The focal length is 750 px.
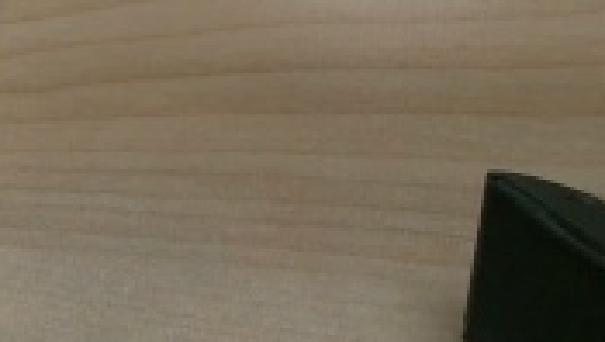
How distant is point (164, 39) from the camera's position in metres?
0.152

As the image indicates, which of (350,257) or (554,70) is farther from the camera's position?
(554,70)

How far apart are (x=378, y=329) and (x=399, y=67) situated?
0.052 metres

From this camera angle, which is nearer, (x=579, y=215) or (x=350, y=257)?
(x=579, y=215)

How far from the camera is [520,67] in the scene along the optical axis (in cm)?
15.0

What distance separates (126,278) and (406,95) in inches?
2.43

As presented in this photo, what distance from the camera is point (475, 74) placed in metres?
0.149

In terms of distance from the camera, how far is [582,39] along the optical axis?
0.504ft

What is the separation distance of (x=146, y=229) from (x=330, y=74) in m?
0.047

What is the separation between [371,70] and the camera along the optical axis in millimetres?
149

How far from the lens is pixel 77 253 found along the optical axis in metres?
0.127

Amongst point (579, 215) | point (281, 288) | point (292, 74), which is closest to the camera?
point (579, 215)

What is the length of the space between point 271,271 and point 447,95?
0.157ft

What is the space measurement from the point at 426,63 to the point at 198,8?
0.047 metres

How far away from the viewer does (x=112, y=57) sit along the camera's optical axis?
0.150 m

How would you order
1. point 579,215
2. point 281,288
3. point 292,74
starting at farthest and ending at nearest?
1. point 292,74
2. point 281,288
3. point 579,215

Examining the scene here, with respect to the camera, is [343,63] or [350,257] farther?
[343,63]

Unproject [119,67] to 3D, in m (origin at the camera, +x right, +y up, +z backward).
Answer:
(-0.037, 0.021, -0.148)

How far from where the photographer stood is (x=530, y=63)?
0.150 m

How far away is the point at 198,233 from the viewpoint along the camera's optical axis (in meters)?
0.130

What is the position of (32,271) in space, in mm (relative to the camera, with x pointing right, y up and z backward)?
(-47, -18, -124)

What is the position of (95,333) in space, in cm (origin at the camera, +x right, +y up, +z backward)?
(-3.4, -2.7, -12.0)
